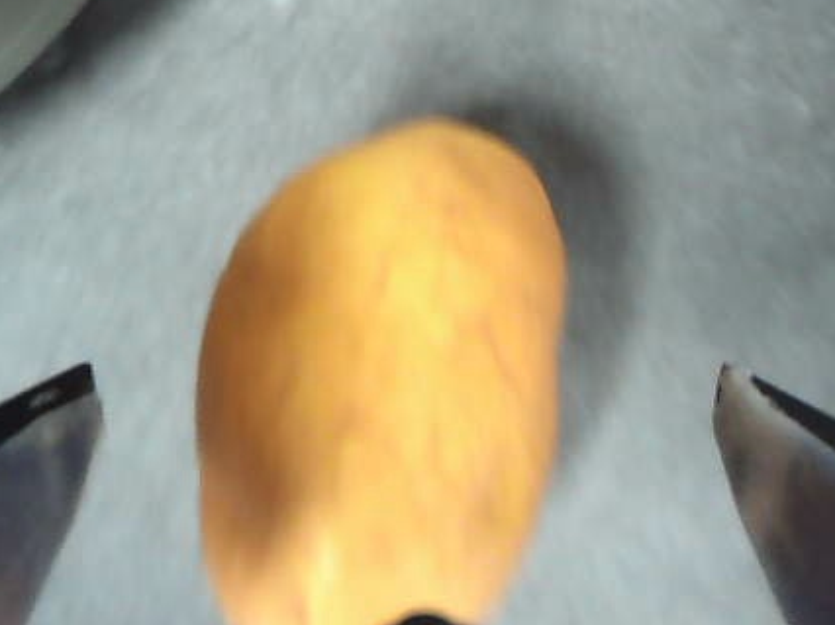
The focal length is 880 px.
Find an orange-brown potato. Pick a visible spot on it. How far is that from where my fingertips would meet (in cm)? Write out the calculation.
Where the fingertips would meet: pixel (410, 387), depth ≈ 13.4 cm
Orange-brown potato: pixel (377, 400), depth ≈ 12.3 cm
Forward = object depth - fingertip depth = 12.3 - 13.4 = -1.1 cm
Right of the fingertips ≈ -0.5 cm
Down from the fingertips ≈ 0.0 cm
Distance = √(forward² + right² + down²) = √((-1.1)² + (-0.5)² + 0.0²) = 1.2 cm
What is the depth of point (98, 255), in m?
0.195
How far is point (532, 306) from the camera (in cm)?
13.7
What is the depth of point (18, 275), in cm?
19.7
